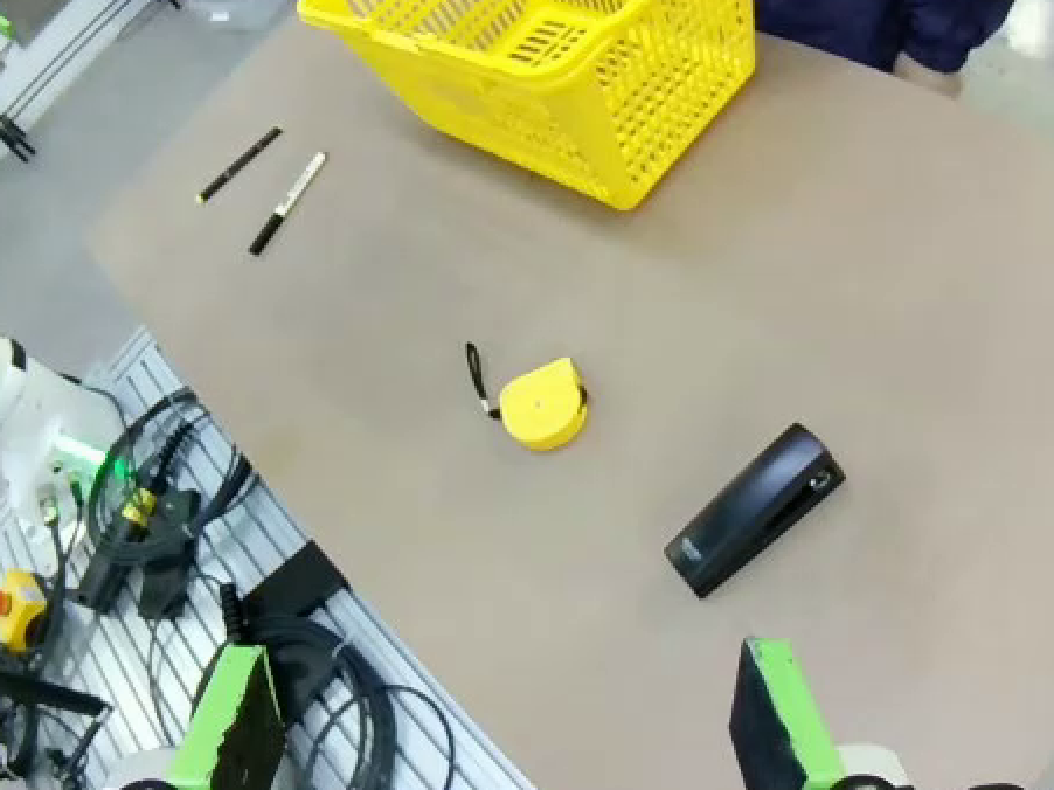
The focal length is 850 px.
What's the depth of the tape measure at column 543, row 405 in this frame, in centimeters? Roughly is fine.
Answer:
59 centimeters.
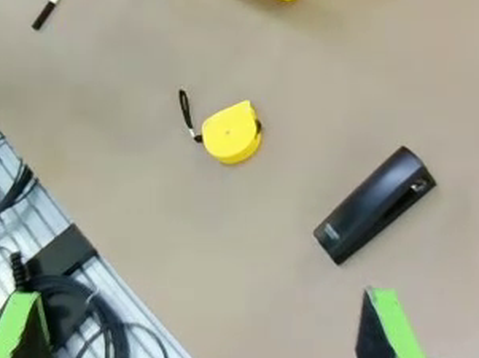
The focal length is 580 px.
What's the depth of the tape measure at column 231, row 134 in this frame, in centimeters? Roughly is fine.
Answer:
59 centimeters.
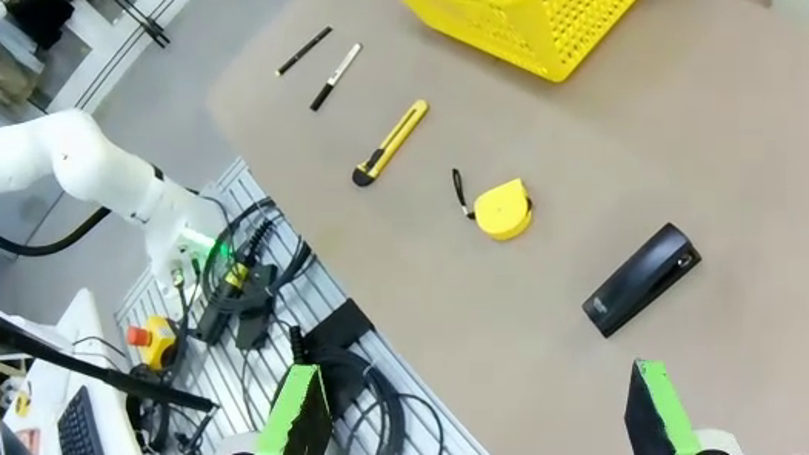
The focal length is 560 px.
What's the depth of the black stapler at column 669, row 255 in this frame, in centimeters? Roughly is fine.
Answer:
47 centimeters.
